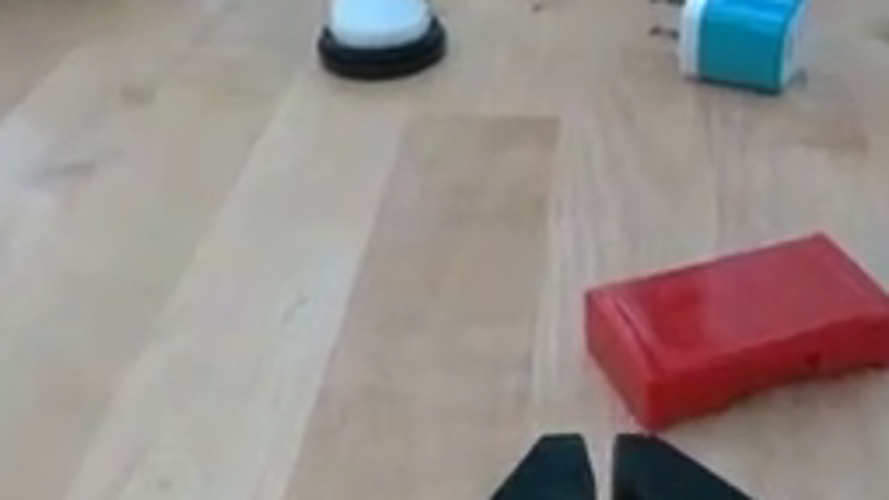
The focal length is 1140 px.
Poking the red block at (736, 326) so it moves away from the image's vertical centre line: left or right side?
left
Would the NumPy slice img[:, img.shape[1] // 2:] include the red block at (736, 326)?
yes
